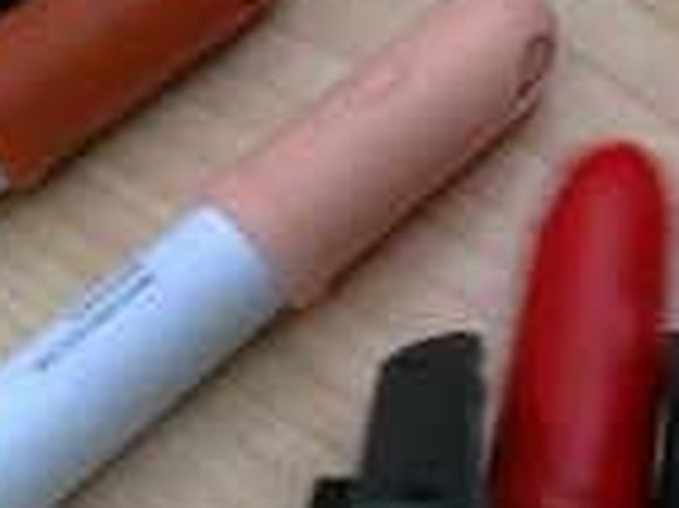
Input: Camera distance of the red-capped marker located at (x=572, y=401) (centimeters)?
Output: 8.5 centimeters
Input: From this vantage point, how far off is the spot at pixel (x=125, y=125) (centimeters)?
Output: 13.9 centimeters
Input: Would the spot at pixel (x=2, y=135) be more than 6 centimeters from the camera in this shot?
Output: Yes
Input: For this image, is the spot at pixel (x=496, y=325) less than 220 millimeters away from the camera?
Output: Yes
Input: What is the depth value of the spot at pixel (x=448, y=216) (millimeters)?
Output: 127 millimeters
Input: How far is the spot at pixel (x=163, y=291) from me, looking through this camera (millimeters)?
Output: 110 millimeters
